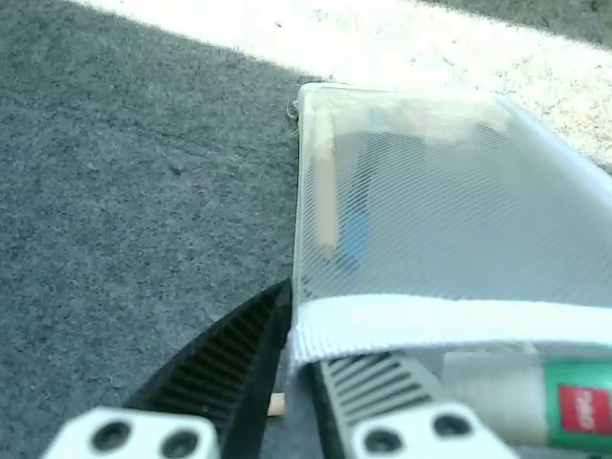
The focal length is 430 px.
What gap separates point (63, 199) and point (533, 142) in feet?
0.942

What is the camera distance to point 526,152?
25.6 cm

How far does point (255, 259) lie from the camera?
10.43 inches

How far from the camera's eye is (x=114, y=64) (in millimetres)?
275

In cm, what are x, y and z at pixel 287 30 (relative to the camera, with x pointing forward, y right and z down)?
(27.7, -1.1, -12.7)

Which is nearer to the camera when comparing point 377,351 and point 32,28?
point 377,351

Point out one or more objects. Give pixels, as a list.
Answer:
- pouch (430, 220)

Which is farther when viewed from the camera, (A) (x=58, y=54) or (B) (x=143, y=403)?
(A) (x=58, y=54)

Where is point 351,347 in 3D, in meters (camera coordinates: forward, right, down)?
(0.101, 0.011, 0.028)

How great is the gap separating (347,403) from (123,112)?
0.810ft

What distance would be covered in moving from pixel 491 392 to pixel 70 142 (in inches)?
10.53

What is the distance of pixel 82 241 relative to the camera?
26.6cm

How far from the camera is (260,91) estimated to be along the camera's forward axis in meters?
0.273

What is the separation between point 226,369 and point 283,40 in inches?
9.26

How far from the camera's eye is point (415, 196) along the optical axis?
24.8 centimetres

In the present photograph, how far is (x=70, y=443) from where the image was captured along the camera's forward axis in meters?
0.070

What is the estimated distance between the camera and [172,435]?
0.073 m

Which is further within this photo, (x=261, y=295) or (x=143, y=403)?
(x=261, y=295)
